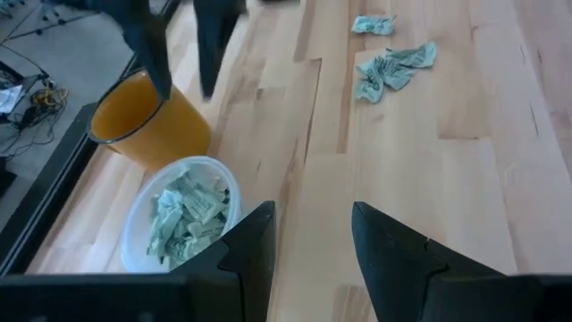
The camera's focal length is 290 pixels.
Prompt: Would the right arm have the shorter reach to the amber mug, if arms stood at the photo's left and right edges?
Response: no

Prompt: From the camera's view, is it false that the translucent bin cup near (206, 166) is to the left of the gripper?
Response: no

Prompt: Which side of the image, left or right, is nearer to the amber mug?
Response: left

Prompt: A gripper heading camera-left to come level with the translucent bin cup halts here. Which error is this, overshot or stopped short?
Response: stopped short

